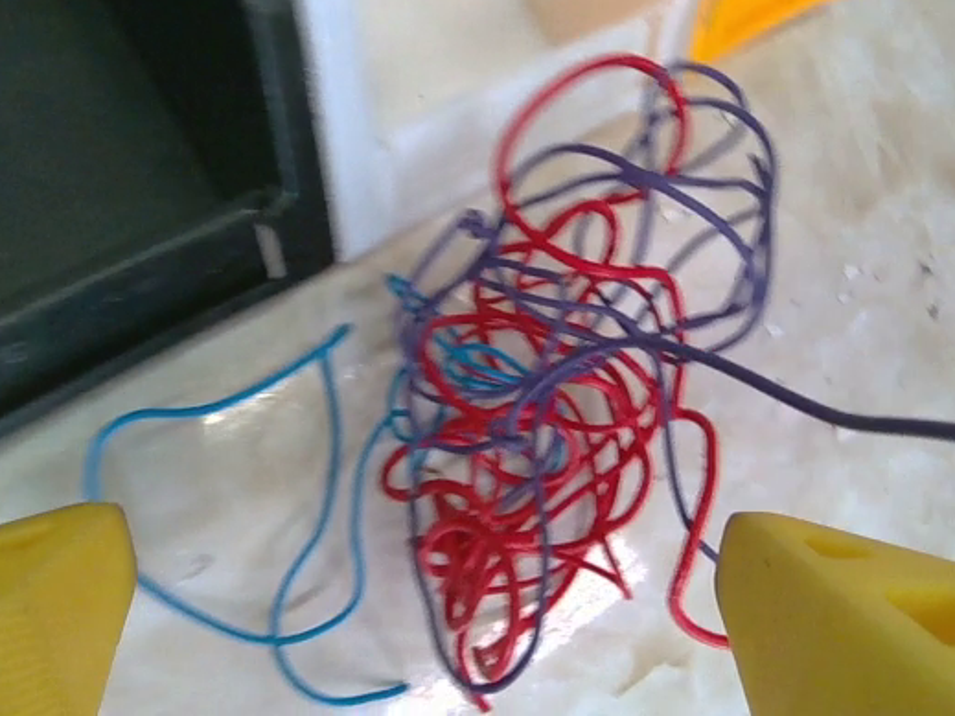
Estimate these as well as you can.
So is the square black plastic bin at (78,135) left of the fingers, or right of them? -> left
Along the direction of approach, how far does the square black plastic bin at (78,135) lie ahead of the tips? I need it in inches. -> around 4.2 inches
Going by the picture from the wrist, should the gripper shift up or shift down to point at the square black plastic bin at (78,135)? -> up
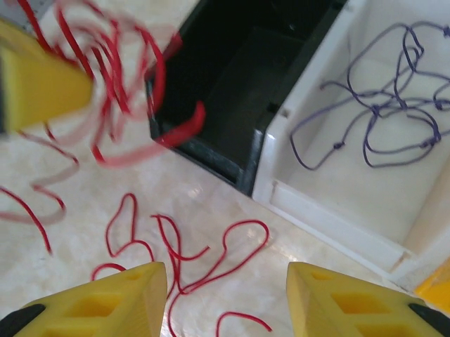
So is the white bin at (384,217) left of the fingers, or right of them? -> right
Along the direction of approach, how far does the white bin at (384,217) lie ahead of the tips? I need it in inches. -> around 4.2 inches
Going by the picture from the wrist, should the gripper shift up or shift down to point at the black bin at (247,49)? -> up
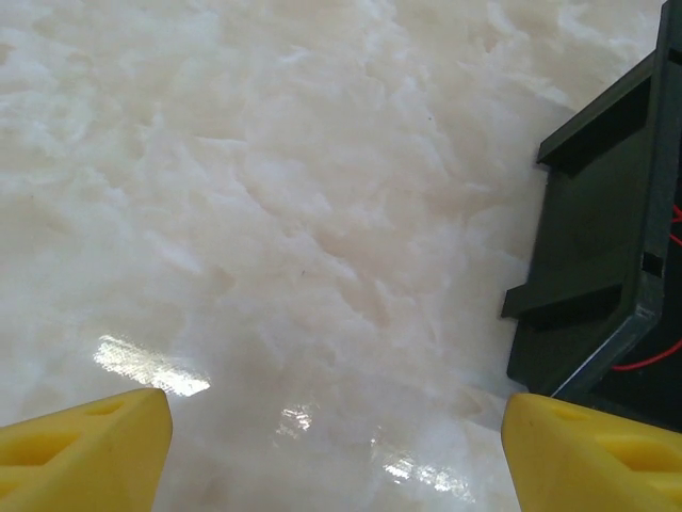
So is the square black plastic bin at (598,306) left of the fingers, or right of them? -> right
Along the direction of approach, how far does the square black plastic bin at (598,306) lie ahead of the tips? I need it in inches. -> around 2.2 inches
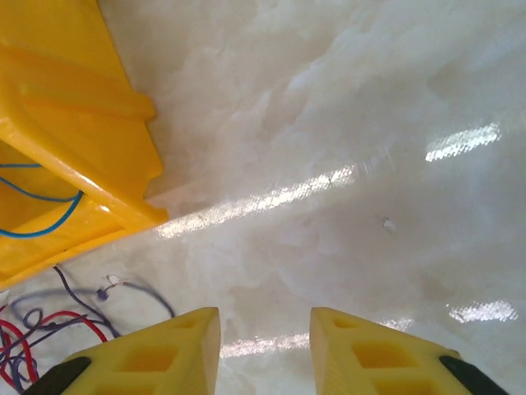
So is the yellow plastic bin at (74,117) left of the fingers, or right of them? -> left
Along the direction of approach, how far does the yellow plastic bin at (74,117) lie ahead of the tips? I need it in inches. -> around 1.8 inches
